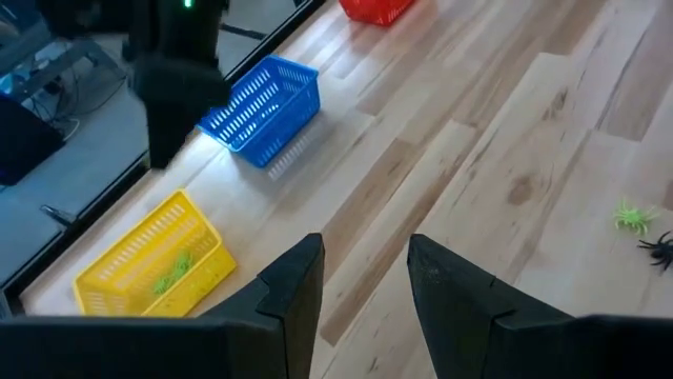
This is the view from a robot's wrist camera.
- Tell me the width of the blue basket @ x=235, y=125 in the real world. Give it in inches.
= 6
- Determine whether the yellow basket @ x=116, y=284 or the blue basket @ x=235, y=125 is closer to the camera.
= yellow basket
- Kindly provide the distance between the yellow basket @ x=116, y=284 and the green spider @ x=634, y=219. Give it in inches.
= 21
